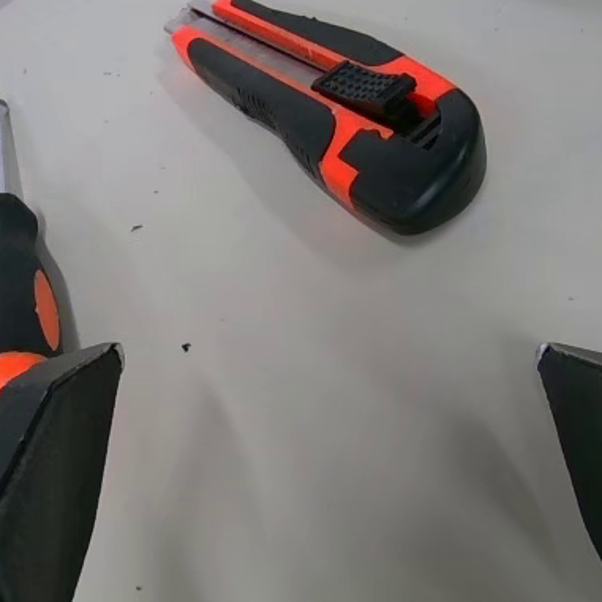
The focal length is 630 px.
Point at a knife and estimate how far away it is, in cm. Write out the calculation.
Location: (331, 103)
Edge pixels: (290, 150), (377, 40)
Span in pixels = sqrt((377 - 290)^2 + (150 - 40)^2) = 140 px
Actual span: about 3.6 cm
Distance = focal length * actual span / span in pixels = 630 * 3.6 / 140 = 16.2 cm
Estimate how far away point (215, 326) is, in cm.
14.5
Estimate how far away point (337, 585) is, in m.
0.107
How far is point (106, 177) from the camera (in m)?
0.191
